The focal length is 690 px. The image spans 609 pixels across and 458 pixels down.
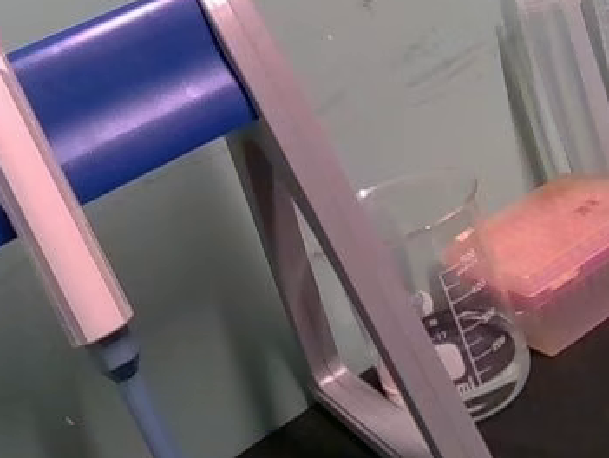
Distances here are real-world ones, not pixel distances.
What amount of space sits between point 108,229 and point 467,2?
318mm

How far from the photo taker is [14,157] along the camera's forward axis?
0.225 metres

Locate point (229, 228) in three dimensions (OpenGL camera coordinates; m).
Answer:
(-0.050, 0.001, -0.456)

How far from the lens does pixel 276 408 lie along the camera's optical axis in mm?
494

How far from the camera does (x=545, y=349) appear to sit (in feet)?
1.494

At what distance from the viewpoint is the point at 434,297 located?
0.419 meters

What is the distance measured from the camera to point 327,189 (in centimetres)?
30.7

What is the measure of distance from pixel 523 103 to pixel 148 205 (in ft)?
1.041

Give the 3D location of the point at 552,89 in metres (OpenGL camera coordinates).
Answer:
(0.201, 0.114, -0.556)

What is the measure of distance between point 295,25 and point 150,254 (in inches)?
7.18

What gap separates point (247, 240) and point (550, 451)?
218mm

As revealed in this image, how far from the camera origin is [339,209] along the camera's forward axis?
1.018 ft

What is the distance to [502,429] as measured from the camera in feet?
1.369

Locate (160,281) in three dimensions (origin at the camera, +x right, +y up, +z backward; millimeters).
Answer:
(-93, -33, -444)

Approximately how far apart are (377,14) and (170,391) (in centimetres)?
29.9

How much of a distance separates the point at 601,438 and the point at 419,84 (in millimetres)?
263

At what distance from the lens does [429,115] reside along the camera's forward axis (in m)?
0.522

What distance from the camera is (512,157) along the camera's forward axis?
564 mm
